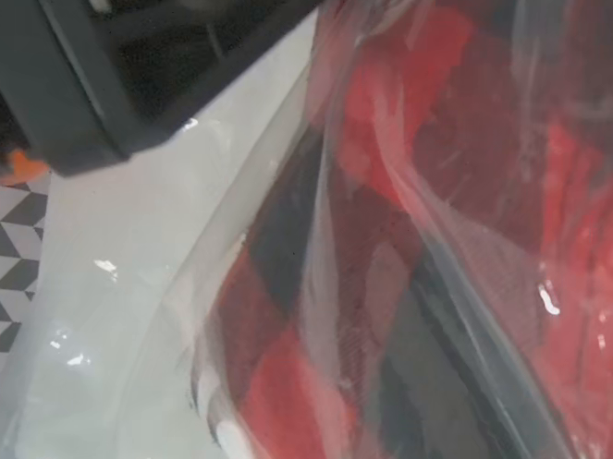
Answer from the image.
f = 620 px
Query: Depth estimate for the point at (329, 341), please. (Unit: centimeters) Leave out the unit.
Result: 13.6
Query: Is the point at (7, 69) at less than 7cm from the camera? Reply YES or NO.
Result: NO
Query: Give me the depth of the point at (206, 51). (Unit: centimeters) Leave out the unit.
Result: 10.8
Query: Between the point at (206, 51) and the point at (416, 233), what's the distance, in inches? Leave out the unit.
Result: 1.7
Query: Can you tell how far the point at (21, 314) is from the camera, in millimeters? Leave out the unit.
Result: 573
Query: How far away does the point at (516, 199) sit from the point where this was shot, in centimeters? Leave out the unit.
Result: 9.5
